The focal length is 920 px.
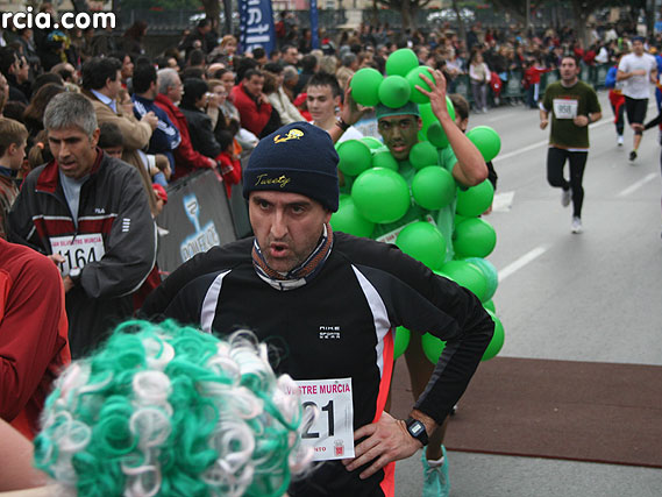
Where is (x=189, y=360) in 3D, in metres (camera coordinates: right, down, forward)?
(-0.19, 0.15, 1.24)

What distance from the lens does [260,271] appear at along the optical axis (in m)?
2.64

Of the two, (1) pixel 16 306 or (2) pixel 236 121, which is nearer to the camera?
(1) pixel 16 306

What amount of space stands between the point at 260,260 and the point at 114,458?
1498 mm

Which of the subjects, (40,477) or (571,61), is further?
(571,61)

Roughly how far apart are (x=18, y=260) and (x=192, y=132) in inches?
262

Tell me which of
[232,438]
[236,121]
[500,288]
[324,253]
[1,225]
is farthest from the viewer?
[236,121]

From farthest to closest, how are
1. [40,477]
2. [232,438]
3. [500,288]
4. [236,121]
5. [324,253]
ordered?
[236,121] > [500,288] > [324,253] > [40,477] > [232,438]

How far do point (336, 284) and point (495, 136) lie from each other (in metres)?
2.96

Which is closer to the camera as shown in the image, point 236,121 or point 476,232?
point 476,232

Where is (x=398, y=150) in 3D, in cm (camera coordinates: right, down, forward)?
(37, -53, 501)

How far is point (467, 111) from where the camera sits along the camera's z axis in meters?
6.99

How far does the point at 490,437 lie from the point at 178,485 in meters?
4.79

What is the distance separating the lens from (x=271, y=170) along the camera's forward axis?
2.50m

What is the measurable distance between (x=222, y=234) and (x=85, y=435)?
8.97m

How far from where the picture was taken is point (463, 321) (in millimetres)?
2850

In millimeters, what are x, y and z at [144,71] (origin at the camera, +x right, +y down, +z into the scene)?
(-1714, -1629, 8490)

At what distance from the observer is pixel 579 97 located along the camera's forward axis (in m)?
11.7

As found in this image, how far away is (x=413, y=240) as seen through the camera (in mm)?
4706

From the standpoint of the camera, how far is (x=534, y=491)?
4995 millimetres

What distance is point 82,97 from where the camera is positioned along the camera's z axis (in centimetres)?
472

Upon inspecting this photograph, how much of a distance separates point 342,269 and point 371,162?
2.60 m

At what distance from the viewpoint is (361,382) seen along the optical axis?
8.83ft
